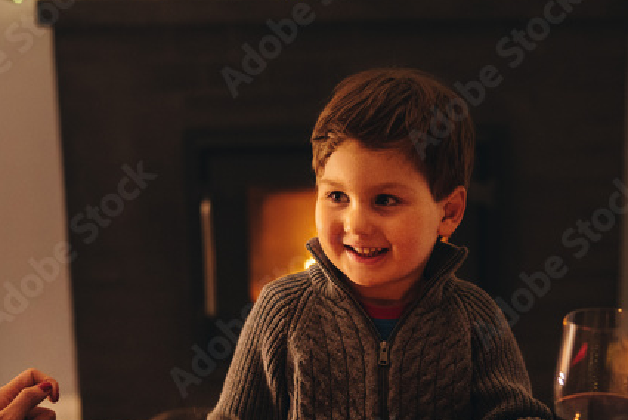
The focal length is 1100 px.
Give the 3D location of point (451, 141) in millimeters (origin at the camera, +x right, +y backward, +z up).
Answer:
(168, -1354, 83)

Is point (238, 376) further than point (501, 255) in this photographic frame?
No

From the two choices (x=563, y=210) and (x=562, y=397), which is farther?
(x=563, y=210)

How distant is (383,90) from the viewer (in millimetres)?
1314

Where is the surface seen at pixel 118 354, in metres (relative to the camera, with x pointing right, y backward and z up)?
(-0.52, -2.96, -0.38)

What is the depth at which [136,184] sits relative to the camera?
287 cm

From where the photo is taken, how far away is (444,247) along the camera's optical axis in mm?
1414

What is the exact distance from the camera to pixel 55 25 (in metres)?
2.78

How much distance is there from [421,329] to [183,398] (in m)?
1.68

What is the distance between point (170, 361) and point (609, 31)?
4.64 ft

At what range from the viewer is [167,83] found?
9.24ft

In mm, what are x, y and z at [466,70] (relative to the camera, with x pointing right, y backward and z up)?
(379, -2763, 345)

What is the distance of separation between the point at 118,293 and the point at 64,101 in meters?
0.51

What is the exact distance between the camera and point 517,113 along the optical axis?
2.79 meters

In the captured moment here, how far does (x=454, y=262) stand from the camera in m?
1.38

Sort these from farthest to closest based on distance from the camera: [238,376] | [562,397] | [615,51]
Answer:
1. [615,51]
2. [238,376]
3. [562,397]

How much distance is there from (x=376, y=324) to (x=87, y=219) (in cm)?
165

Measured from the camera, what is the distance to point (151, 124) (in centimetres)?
283

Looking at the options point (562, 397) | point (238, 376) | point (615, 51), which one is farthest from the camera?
point (615, 51)

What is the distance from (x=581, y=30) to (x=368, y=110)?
1.59m

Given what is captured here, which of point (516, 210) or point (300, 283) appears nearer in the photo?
point (300, 283)

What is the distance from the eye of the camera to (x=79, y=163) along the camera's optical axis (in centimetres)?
286

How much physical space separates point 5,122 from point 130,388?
0.80 meters
